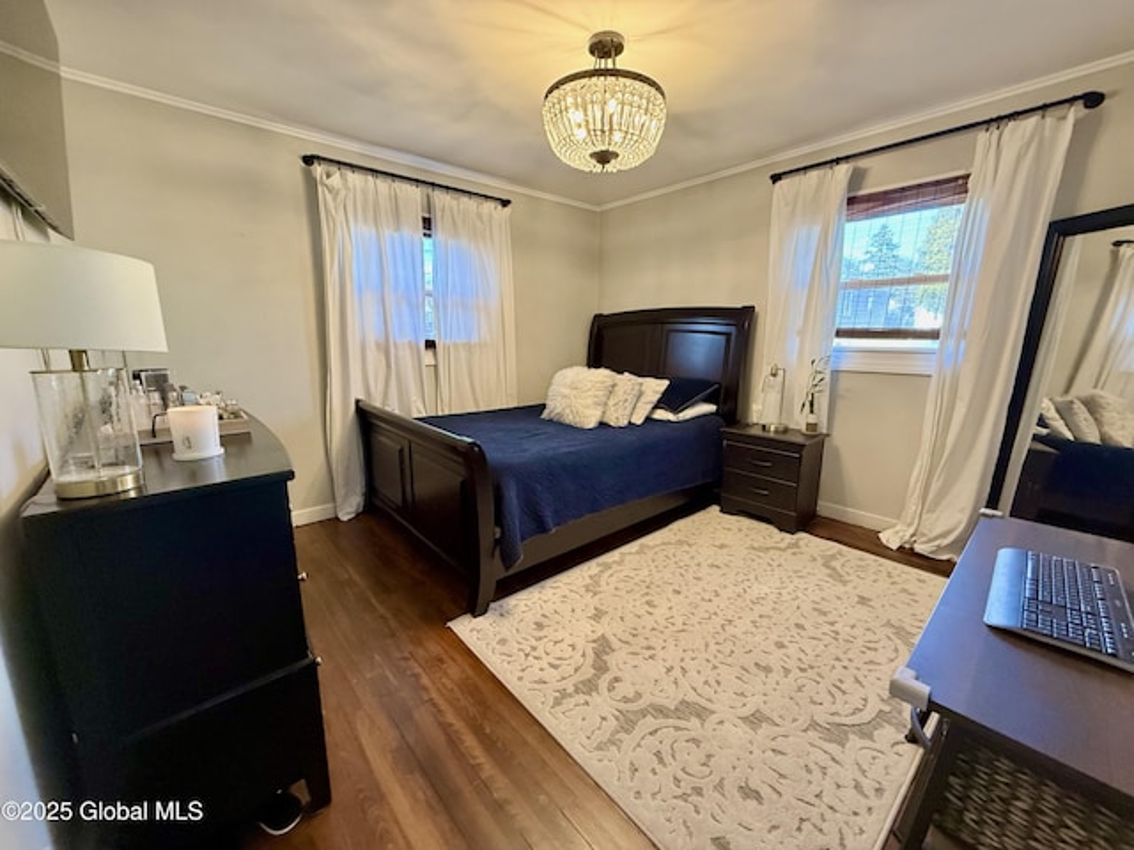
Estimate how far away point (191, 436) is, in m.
1.189
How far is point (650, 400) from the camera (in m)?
3.426
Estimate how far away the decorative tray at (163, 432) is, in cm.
154.6
